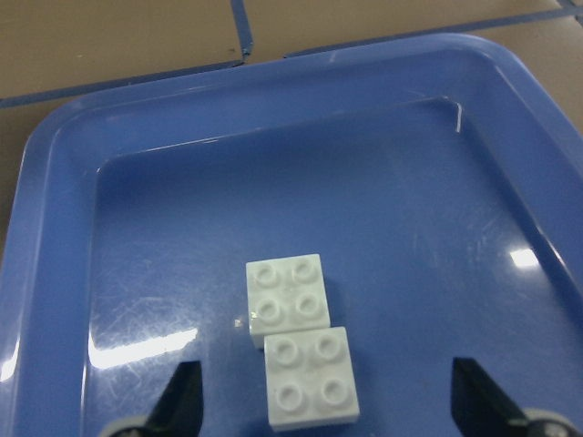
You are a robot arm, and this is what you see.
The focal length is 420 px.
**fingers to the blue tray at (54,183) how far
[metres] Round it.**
0.16 m

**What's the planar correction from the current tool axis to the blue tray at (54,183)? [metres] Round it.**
left: 0.13 m, then up: 0.07 m

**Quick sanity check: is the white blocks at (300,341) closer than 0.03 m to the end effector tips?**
yes

